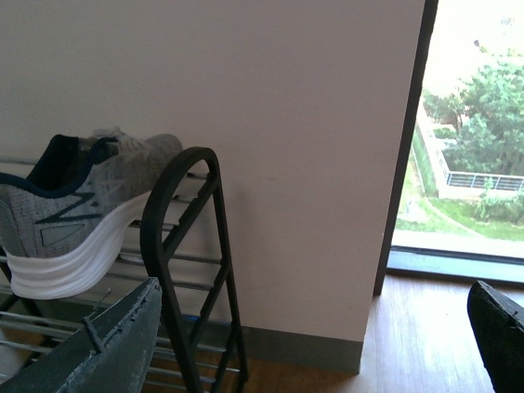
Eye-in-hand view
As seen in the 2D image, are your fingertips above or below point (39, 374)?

above

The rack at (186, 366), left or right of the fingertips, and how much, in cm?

left 13.2cm

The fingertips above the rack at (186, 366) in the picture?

yes

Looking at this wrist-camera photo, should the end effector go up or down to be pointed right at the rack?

down

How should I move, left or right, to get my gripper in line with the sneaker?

left

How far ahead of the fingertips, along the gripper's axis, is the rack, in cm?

22.5cm

